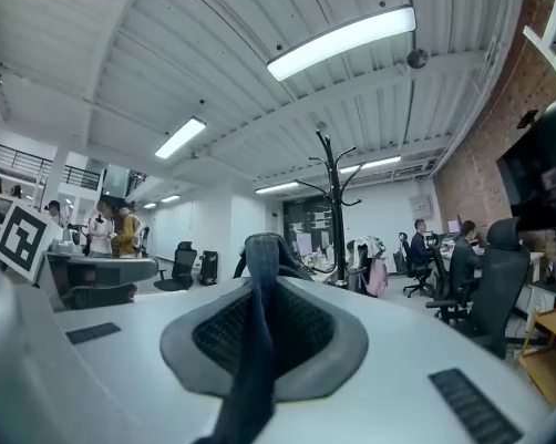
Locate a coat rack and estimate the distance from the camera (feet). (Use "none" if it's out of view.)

(333, 210), 2.7 ft

